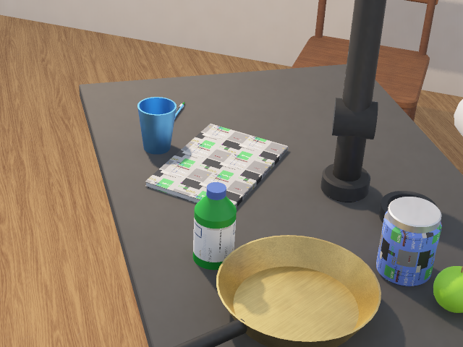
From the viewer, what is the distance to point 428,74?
383.1 cm

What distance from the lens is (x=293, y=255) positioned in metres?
1.354

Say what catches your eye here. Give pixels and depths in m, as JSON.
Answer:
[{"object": "jar", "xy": [409, 241], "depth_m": 1.282}, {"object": "bottle", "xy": [213, 227], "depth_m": 1.301}]

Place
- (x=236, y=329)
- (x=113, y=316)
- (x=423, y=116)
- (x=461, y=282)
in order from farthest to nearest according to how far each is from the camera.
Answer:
(x=423, y=116) > (x=113, y=316) > (x=461, y=282) > (x=236, y=329)

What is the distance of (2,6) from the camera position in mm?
4340

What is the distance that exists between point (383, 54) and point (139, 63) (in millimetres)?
1324

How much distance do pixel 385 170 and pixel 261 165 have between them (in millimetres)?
236

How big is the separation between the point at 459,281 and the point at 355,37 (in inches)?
16.73

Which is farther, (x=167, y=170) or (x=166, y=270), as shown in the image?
(x=167, y=170)

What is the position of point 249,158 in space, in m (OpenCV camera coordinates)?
(0.033, -0.028, 1.613)

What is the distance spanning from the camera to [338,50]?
10.060 feet

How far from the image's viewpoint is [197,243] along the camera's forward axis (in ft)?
4.370

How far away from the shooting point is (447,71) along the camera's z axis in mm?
3798

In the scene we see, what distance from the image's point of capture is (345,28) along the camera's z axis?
3.843m

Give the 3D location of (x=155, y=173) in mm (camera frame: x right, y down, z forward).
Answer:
(-137, 1, 1552)

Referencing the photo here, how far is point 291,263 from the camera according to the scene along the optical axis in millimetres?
1355

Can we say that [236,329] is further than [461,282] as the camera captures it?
No

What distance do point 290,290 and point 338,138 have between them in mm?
316
